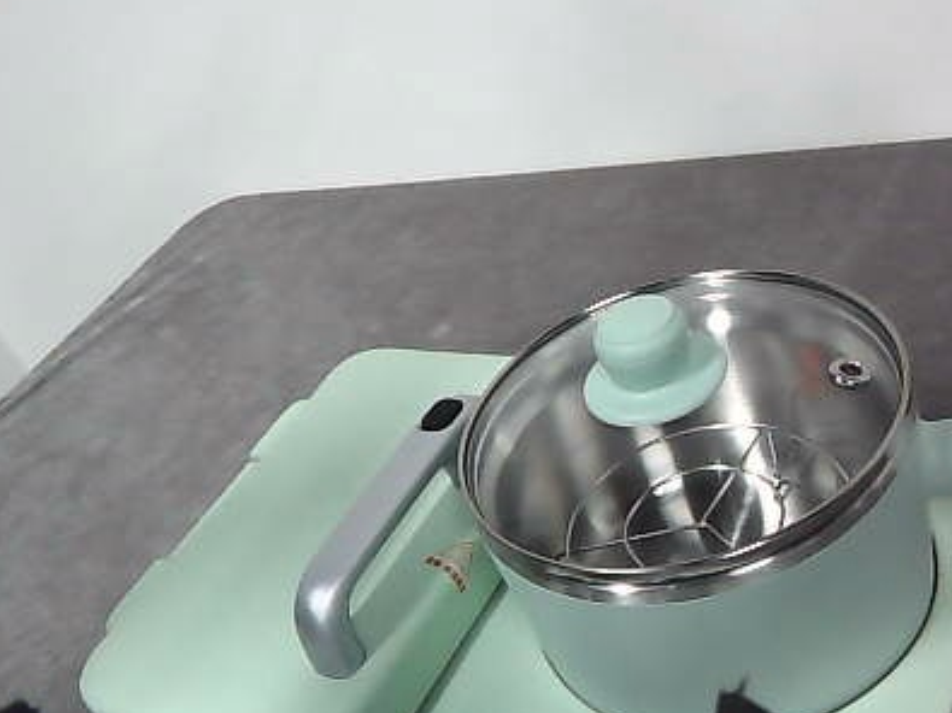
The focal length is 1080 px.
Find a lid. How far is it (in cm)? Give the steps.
Location: (685, 429)
Edges: (478, 512), (904, 352)
Apparent size = sqrt((904 - 478)^2 + (512 - 352)^2) = 455 px
Actual size: about 15.1 cm
Depth = focal length * actual size / apparent size = 1080 * 15.1 / 455 = 35.8 cm
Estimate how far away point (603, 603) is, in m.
0.35
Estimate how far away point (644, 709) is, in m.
0.39
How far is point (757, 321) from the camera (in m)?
0.40
